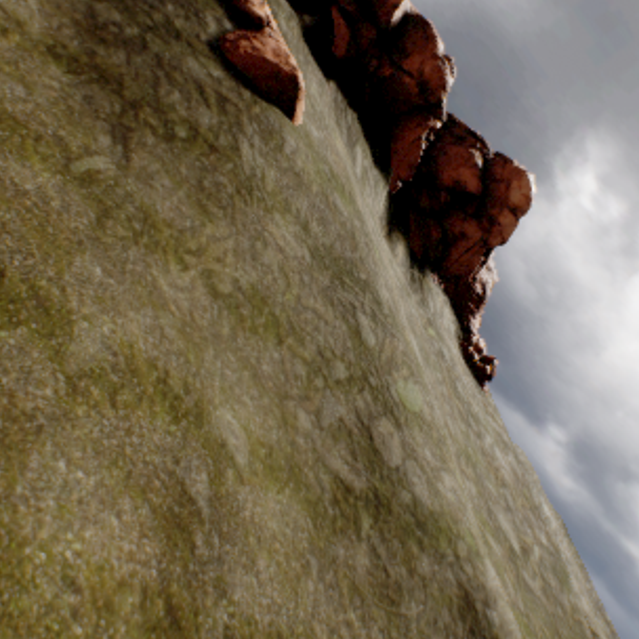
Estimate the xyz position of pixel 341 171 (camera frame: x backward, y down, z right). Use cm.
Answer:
(-2177, -494, 77)

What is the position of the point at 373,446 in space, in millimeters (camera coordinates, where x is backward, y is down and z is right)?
(-16256, 2946, 1325)

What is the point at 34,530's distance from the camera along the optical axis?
306 inches

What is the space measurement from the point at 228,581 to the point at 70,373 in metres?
3.88

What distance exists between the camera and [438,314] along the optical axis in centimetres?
3399

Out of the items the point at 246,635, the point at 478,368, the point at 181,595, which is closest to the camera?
the point at 181,595

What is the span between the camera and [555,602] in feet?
91.4

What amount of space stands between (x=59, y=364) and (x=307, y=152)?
11806 mm

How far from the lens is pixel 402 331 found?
70.6 ft

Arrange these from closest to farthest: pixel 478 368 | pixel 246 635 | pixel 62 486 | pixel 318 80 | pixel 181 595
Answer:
pixel 62 486, pixel 181 595, pixel 246 635, pixel 318 80, pixel 478 368

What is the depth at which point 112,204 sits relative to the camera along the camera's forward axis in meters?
11.6

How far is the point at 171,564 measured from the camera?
9.57 metres

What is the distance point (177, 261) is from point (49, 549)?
603 cm

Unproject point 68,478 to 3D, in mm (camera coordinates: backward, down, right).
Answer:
(-8464, 1828, -2934)

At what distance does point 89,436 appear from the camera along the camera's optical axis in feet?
29.6

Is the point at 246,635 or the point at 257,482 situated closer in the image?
the point at 246,635

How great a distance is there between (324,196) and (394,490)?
8362 mm

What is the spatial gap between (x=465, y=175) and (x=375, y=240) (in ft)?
46.9

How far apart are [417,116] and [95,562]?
24524 millimetres

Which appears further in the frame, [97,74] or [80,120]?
[97,74]

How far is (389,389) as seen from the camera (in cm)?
1839

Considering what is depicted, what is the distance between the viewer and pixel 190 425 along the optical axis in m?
11.0

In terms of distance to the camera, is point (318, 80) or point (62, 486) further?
point (318, 80)
